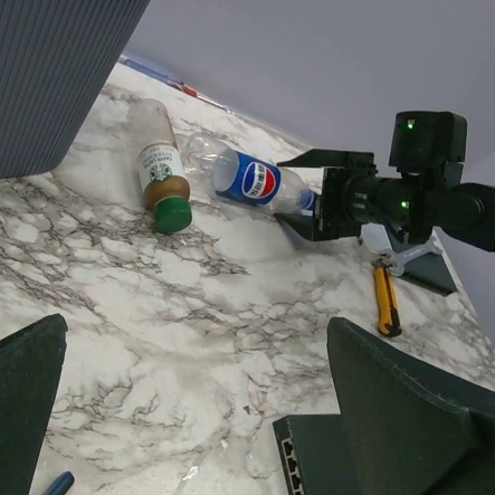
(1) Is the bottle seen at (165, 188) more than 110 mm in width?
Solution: no
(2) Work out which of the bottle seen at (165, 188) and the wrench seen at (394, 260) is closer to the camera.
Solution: bottle
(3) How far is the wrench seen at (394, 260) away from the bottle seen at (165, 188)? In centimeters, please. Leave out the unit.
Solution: 41.3
